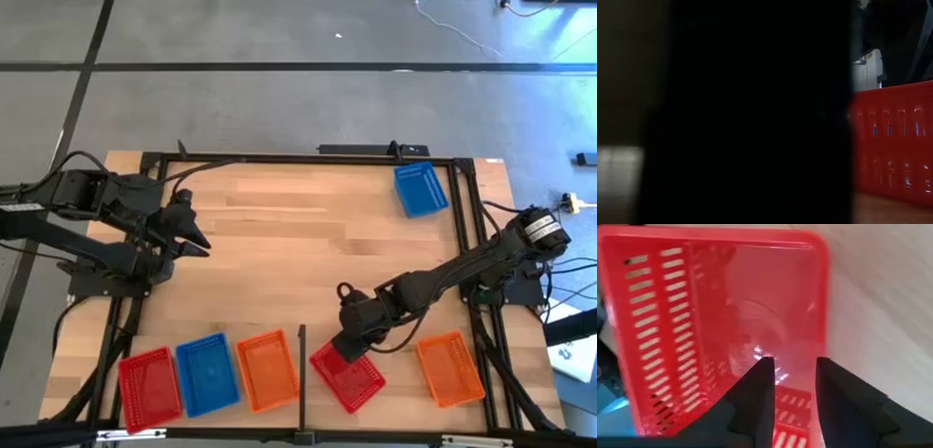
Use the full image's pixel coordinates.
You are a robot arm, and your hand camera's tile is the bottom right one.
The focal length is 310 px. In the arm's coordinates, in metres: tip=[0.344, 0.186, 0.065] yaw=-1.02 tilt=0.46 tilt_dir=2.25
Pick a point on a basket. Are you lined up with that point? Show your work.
Basket: pixel (713, 308)
Where the gripper would land: (846, 301)
Offset right in the picture: about -0.078 m
Offset up in the picture: about -0.012 m
Picture right, in the arm's axes = (cos(yaw), sin(yaw)) = (cos(-1.02), sin(-1.02)) = (0.523, -0.852)
Picture up, in the arm's axes = (-sin(yaw), cos(yaw)) = (0.852, 0.523)
Move = offset right * picture right + offset up * picture up = -0.078 * (0.523, -0.852) + (-0.012) * (0.852, 0.523) = (-0.051, 0.060) m
Goal = tip + move = (0.344, 0.186) + (-0.051, 0.060) = (0.293, 0.246) m
Distance to move = sqrt((-0.051)^2 + 0.060^2) = 0.079 m
Lined up (within 0.02 m)? 0.079 >= 0.02, so no
